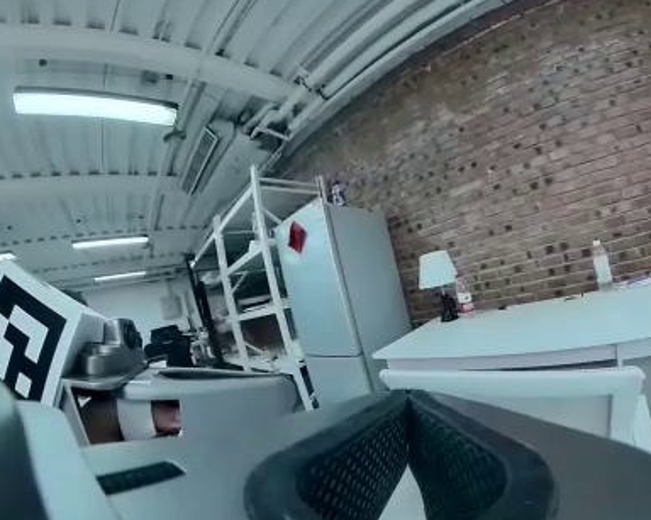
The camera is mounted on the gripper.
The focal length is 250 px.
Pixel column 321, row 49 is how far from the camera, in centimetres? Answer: 183.8 centimetres
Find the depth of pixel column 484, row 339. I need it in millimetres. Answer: 767 millimetres
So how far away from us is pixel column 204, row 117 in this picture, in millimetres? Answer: 2458 millimetres
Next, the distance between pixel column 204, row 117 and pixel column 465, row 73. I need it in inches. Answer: 95.3 inches
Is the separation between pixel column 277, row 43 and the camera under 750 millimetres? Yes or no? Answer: no
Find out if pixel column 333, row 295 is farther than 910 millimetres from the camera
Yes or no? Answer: yes
